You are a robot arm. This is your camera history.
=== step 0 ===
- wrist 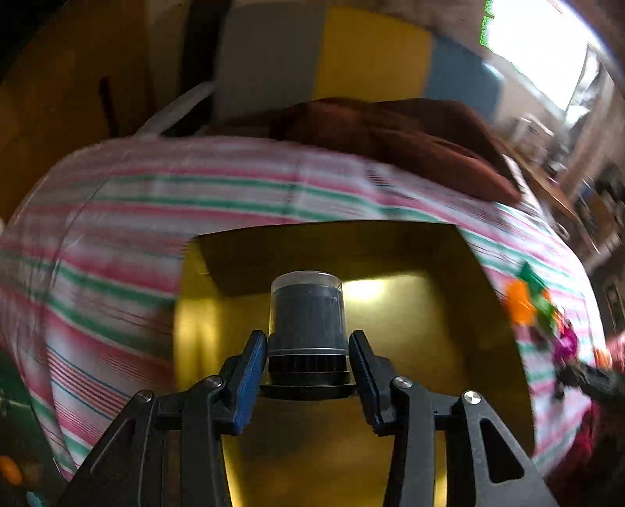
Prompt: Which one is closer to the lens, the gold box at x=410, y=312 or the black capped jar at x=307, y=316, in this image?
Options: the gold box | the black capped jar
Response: the black capped jar

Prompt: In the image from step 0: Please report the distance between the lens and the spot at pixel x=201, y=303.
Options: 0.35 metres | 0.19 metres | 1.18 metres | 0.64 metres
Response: 0.19 metres

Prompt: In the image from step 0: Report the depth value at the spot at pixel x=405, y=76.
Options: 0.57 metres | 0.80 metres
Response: 0.57 metres

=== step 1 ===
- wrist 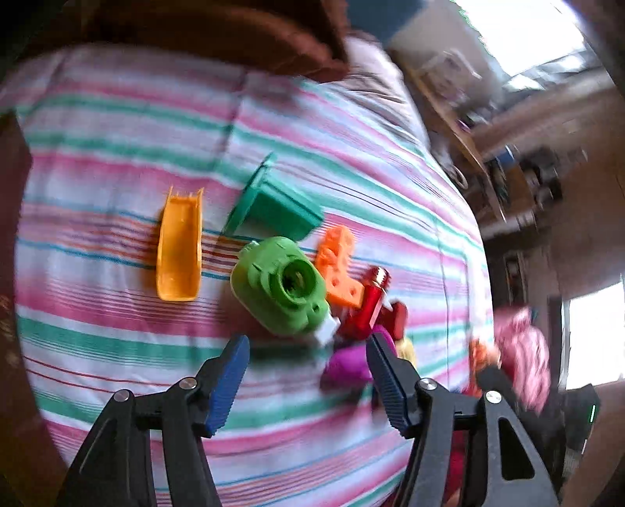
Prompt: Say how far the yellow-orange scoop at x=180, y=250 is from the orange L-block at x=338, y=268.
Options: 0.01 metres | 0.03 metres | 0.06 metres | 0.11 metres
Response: 0.11 metres

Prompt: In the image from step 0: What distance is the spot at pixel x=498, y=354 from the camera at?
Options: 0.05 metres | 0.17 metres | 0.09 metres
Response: 0.17 metres

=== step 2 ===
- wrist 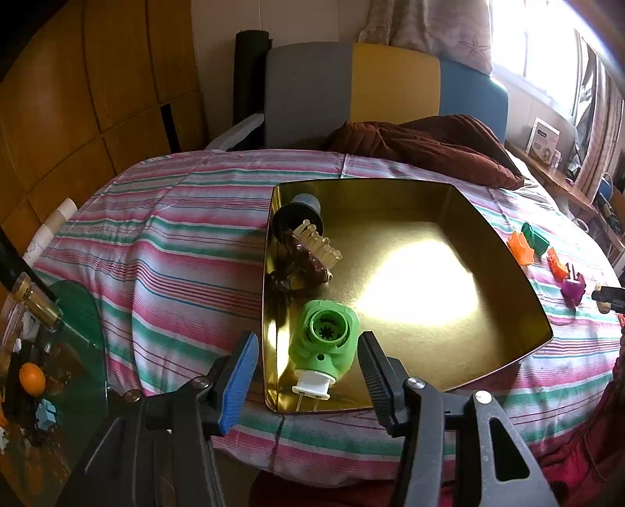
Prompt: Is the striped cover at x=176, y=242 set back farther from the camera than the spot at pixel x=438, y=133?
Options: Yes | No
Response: No

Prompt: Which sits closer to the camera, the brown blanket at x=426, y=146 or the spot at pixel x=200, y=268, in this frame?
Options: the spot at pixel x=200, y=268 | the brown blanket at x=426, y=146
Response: the spot at pixel x=200, y=268

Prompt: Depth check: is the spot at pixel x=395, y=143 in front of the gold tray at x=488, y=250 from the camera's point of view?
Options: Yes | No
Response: No

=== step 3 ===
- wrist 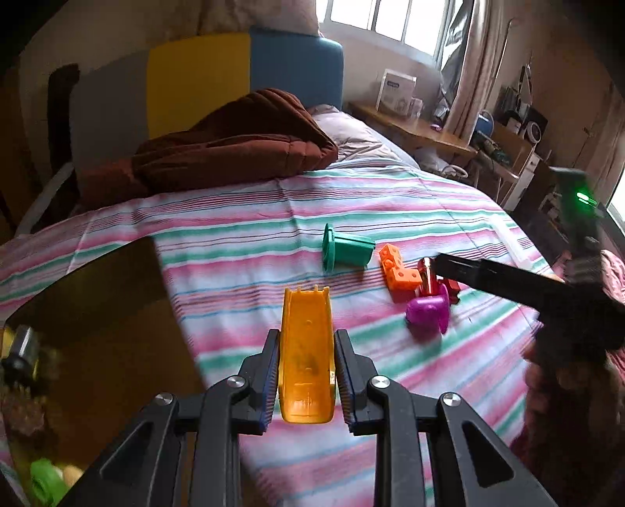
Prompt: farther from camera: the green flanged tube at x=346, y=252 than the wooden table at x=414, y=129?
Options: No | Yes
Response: No

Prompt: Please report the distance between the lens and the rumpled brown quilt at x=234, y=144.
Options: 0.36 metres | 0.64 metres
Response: 0.36 metres

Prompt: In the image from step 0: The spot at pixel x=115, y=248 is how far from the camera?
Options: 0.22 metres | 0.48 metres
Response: 0.22 metres

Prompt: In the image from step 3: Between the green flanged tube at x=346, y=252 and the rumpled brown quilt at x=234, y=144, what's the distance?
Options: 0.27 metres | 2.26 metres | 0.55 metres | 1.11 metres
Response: 0.27 metres

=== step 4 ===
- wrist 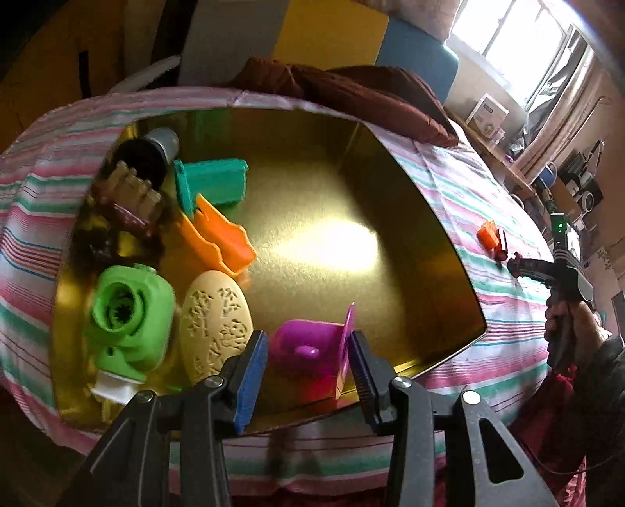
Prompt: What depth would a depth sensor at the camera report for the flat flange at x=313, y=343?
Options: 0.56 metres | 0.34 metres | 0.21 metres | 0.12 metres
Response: 0.12 metres

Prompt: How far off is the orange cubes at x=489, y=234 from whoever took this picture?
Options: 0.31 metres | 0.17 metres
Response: 0.31 metres

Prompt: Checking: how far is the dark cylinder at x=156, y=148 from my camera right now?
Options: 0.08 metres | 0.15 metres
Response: 0.15 metres

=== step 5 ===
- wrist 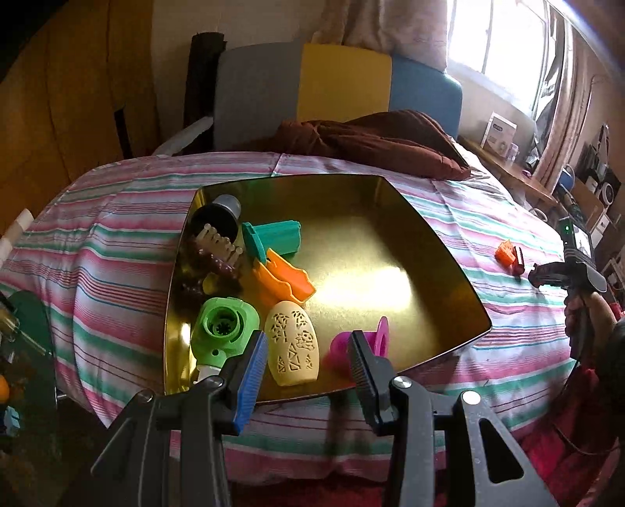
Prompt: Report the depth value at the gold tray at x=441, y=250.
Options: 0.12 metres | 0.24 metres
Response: 0.24 metres

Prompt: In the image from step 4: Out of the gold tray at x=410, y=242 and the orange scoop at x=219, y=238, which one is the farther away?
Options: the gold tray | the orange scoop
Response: the gold tray

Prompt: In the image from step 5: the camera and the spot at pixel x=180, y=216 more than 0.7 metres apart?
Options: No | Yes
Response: No

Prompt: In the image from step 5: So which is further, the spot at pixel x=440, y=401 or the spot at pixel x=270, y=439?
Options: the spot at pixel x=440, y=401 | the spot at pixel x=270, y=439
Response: the spot at pixel x=270, y=439

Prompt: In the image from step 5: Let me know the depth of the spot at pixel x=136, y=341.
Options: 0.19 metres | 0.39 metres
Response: 0.19 metres

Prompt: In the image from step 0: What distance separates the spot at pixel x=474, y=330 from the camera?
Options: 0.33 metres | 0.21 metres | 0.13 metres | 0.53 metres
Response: 0.21 metres

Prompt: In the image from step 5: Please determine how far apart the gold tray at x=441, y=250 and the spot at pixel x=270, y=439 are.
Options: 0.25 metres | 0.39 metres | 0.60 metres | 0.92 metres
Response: 0.25 metres

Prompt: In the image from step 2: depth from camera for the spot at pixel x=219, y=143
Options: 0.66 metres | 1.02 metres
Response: 0.66 metres

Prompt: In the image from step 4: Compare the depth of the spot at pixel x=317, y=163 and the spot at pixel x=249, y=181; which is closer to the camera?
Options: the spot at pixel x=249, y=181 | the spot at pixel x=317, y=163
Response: the spot at pixel x=249, y=181

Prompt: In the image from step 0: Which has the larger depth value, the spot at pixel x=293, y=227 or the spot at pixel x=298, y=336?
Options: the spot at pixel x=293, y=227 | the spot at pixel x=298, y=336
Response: the spot at pixel x=293, y=227

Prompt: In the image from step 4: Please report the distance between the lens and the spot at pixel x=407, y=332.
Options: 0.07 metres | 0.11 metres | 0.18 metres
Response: 0.18 metres

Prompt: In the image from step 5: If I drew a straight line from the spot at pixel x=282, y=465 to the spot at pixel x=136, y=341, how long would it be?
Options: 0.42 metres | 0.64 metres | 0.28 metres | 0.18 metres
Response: 0.18 metres

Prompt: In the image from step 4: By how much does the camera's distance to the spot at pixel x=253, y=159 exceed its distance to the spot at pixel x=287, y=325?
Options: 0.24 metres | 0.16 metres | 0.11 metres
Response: 0.11 metres

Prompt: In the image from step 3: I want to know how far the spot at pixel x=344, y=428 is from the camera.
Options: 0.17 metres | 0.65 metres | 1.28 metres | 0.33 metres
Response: 0.17 metres

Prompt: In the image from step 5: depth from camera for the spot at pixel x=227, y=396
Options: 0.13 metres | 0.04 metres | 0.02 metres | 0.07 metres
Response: 0.07 metres

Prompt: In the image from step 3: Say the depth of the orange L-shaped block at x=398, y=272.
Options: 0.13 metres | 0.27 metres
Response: 0.27 metres

